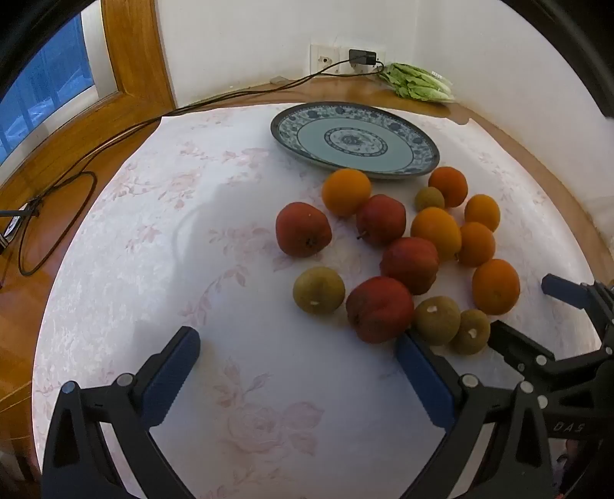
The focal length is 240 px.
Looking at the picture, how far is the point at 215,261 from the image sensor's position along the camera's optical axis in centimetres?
13.8

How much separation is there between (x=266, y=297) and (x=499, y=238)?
0.204 metres

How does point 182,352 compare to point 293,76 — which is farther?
point 293,76

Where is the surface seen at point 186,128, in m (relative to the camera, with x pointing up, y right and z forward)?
(0.190, -0.157, 0.268)

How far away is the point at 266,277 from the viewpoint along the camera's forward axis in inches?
5.18

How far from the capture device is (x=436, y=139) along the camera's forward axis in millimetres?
252

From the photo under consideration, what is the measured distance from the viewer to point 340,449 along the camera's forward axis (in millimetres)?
80

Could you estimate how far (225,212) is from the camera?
0.532 ft

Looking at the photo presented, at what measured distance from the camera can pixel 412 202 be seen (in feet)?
0.554

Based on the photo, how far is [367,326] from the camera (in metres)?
0.096

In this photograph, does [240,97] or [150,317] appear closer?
[150,317]

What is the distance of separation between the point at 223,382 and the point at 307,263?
8.0cm

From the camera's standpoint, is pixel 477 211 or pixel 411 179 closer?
pixel 477 211

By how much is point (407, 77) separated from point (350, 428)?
636 mm

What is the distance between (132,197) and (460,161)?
36.8 centimetres

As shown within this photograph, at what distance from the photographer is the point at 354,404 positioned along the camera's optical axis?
9.3 centimetres

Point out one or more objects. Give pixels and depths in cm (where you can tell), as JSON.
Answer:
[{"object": "white floral cloth", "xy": [192, 269], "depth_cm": 13.5}, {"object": "bagged lettuce", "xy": [418, 83], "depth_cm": 37.3}, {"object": "blue-patterned plate", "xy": [292, 140]}, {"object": "window", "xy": [46, 88]}, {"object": "black charger cable", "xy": [115, 138]}]

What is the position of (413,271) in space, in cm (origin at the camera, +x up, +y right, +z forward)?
(-0.5, 5.8, 10.8)
